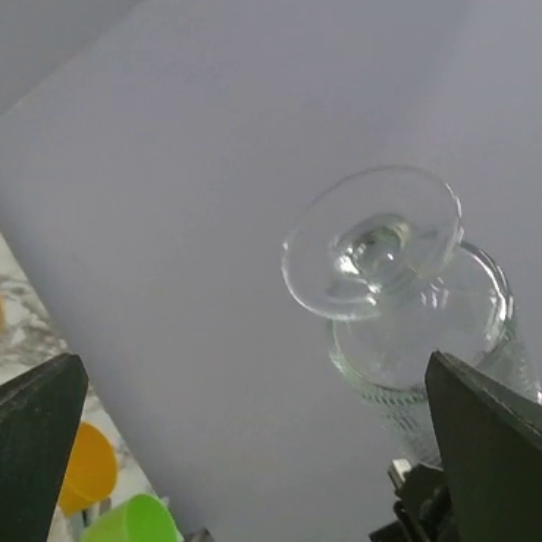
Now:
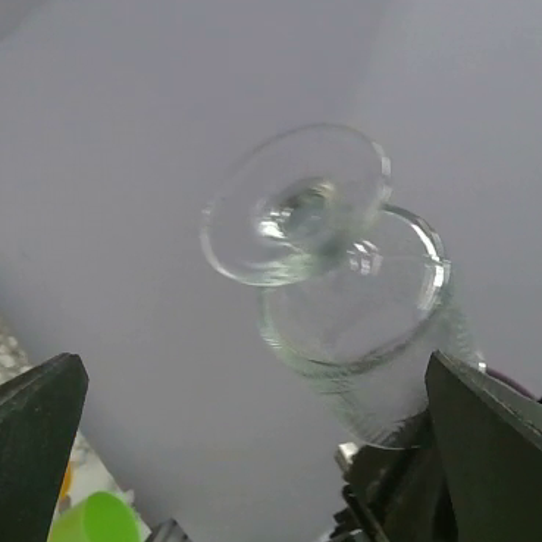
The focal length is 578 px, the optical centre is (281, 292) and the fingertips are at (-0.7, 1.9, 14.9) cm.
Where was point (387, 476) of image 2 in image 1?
[440, 496]
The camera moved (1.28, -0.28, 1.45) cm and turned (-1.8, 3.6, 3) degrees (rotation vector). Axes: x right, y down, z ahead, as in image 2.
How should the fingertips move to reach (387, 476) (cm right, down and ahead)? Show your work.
Match in image 1: (440, 496)
Lens distortion: small
Without the rotation = (440, 496) rotated by (1.8, -3.6, -3) degrees = (410, 465)
Shift in x = 410 - 387 = 23 px
Pixels from centre = 410 - 281 = 129 px
Depth = (focal length * move right - pixels from centre * move ahead) / shift = (578 * 1.28 - 129 * 1.45) / 23 = (739.84 - 187.05) / 23 = 552.79 / 23 = 24.0 cm
Right of the camera = (x - centre x) * depth / focal length = (387 - 281) * 24.0 / 578 = 4.4 cm
Down from the camera = (y - centre y) * depth / focal length = (476 - 292) * 24.0 / 578 = 7.6 cm
Offset = (right, down, depth) - fingertips = (4.4, 7.6, 24.0) - (-0.7, 1.9, 14.9) = (5.1, 5.7, 9.1) cm
Would the fingertips close on that exact spot? no
